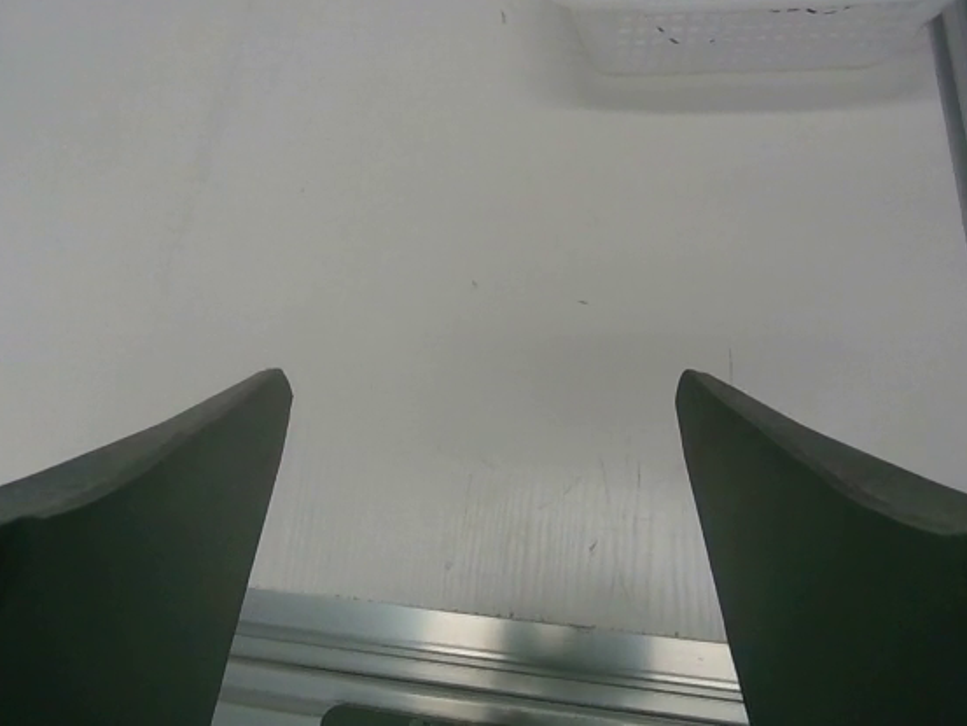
How far to the left or right of where the gripper is pointing is the white basket near 675,25?
[1] 12 cm to the left [2] 12 cm to the right
-> 2
The white basket near 675,25 is how far from the camera?
[1] 387 cm [2] 41 cm [3] 183 cm [4] 86 cm
-> 2
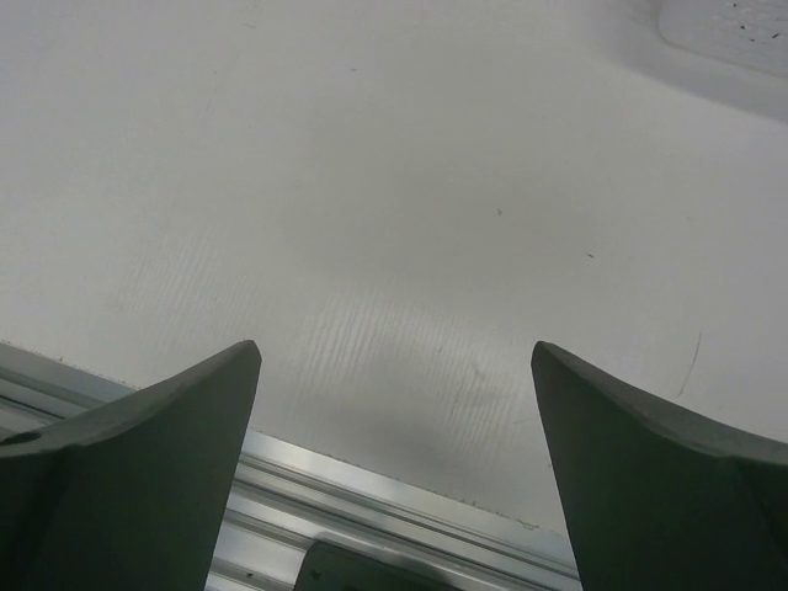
How far to the left or right of where the gripper is pointing is the white basket near 740,31?
[1] 23 cm to the right [2] 23 cm to the left
-> 1
The white basket near 740,31 is how far from the camera?
[1] 15 cm [2] 32 cm [3] 131 cm [4] 64 cm
-> 2
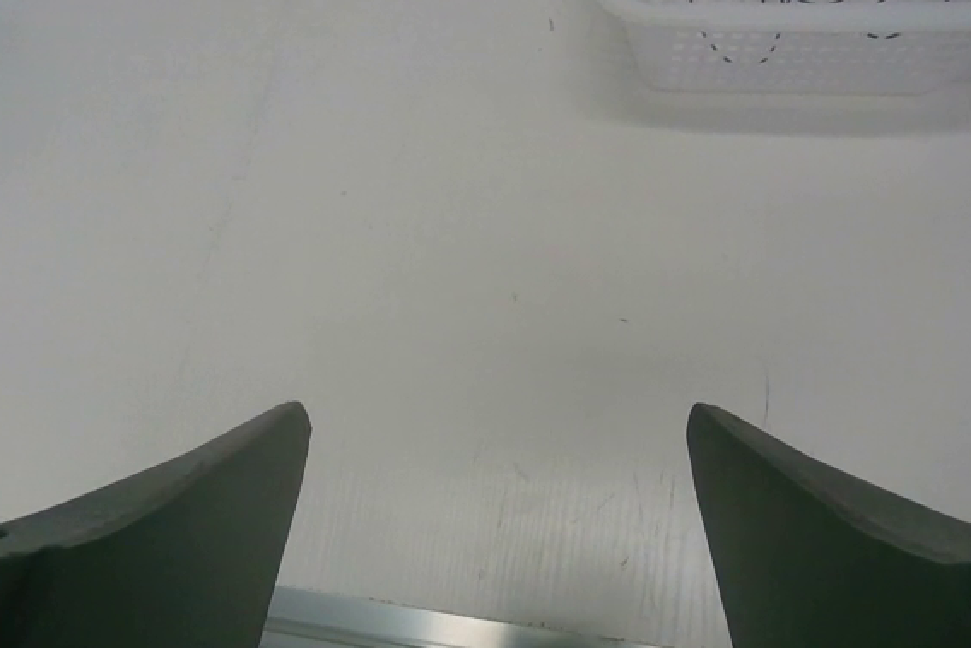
How far to the left or right of where the gripper is pointing is the white basket near 727,41?
[1] 14 cm to the right [2] 14 cm to the left
-> 1
The white basket near 727,41 is how far from the camera?
[1] 39 cm [2] 19 cm
-> 1
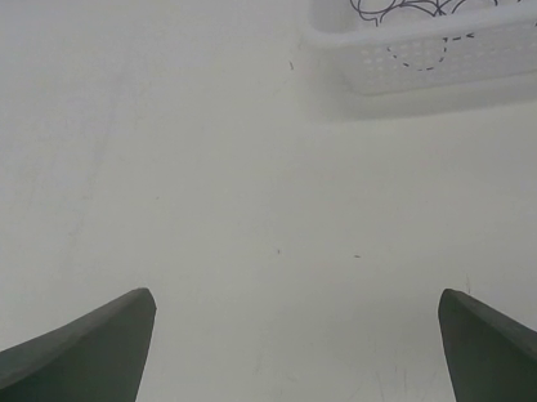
How far to the left or right of where the gripper is pointing is the white basket near 518,36?
[1] 18 cm to the left [2] 18 cm to the right
-> 2
The white basket near 518,36 is how far from the camera?
[1] 41 cm [2] 83 cm [3] 171 cm [4] 350 cm
-> 1
